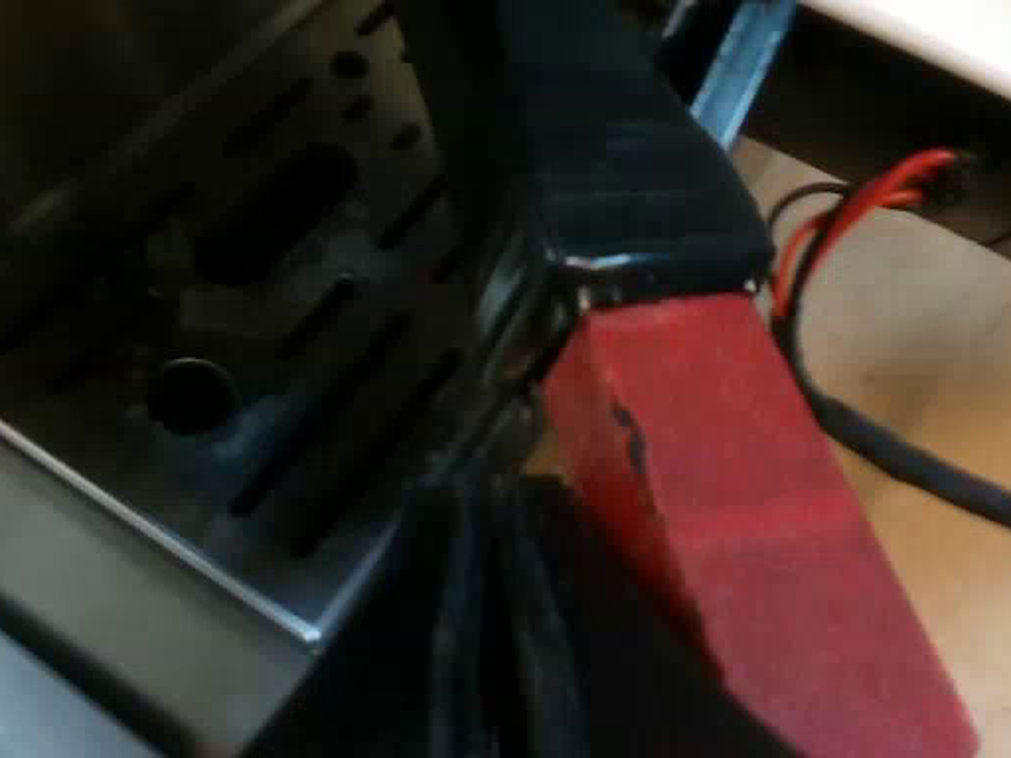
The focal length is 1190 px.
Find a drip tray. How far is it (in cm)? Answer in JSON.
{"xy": [228, 344], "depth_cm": 26.7}
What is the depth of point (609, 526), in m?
0.10
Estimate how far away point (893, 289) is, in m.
0.40
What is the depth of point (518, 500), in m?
0.11
